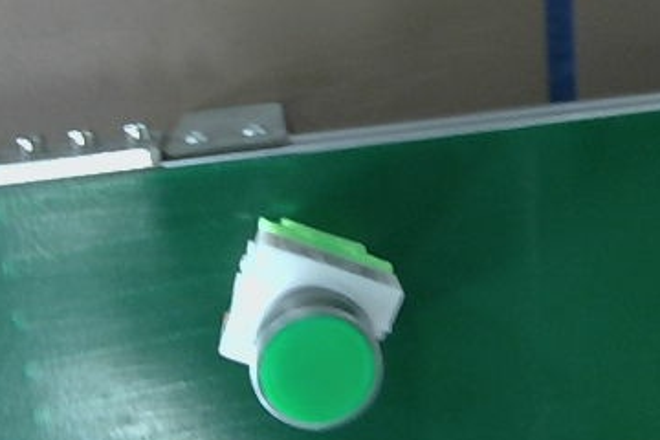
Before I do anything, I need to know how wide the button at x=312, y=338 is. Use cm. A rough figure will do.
~3 cm.
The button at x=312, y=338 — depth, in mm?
~205 mm.
